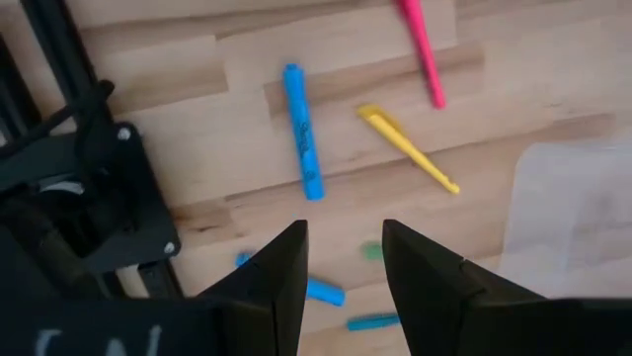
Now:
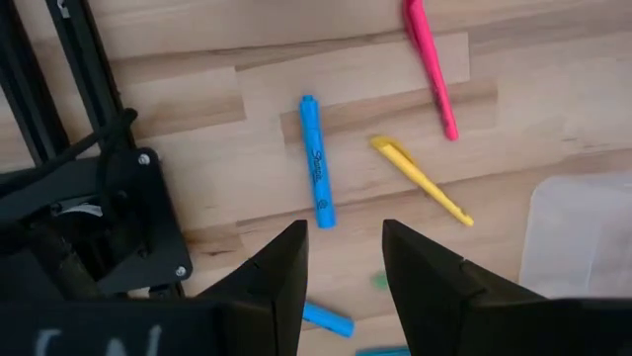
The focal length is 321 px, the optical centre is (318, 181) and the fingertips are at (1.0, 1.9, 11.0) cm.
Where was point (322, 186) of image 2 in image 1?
[309, 157]
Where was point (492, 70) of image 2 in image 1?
[478, 35]
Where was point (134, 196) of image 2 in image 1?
[116, 173]
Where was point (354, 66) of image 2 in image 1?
[339, 33]
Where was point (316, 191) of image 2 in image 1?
[303, 162]
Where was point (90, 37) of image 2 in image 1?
[56, 4]
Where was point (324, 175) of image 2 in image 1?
[311, 147]
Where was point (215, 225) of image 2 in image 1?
[202, 201]
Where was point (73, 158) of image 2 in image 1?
[46, 135]
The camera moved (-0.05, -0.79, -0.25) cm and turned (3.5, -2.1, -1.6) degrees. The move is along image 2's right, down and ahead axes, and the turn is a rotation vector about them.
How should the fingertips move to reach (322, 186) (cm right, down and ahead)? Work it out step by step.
In image 1: (309, 157)
Lens distortion: small
With the camera's turn undone = (309, 157) rotated by (-3.5, 2.1, 1.6) degrees = (321, 177)
Shift in y = 177 - 186 = -9 px, too small to triangulate
Depth by eye ~ 28.8 cm
Right of the camera = (x - centre x) * depth / focal length = (322 - 318) * 28.8 / 321 = 0.4 cm
Down from the camera = (y - centre y) * depth / focal length = (186 - 181) * 28.8 / 321 = 0.4 cm
From the fingertips = (right, down, depth) - fingertips = (0.4, 0.4, 28.8) - (1.0, 1.9, 11.0) = (-0.6, -1.5, 17.8) cm
Between the fingers? no
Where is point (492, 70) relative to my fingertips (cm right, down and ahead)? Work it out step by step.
In image 1: (478, 35)
Lens distortion: small
With the camera's turn undone = (478, 35) rotated by (-3.5, 2.1, 1.6) degrees = (492, 60)
Shift in y = 60 - 70 = -10 px
Pixels from centre = 60 - 181 = -121 px
Depth = (focal length * move down - pixels from centre * move ahead) / shift = (321 * (-0.79) - (-121) * (-0.25)) / (-10) = (-253.59 - 30.25) / (-10) = -283.84 / (-10) = 28.4 cm
Right of the camera = (x - centre x) * depth / focal length = (492 - 318) * 28.4 / 321 = 15.4 cm
Down from the camera = (y - centre y) * depth / focal length = (70 - 181) * 28.4 / 321 = -9.8 cm
From the fingertips = (right, down, depth) - fingertips = (15.4, -9.8, 28.4) - (1.0, 1.9, 11.0) = (14.4, -11.7, 17.4) cm
Between the fingers? no
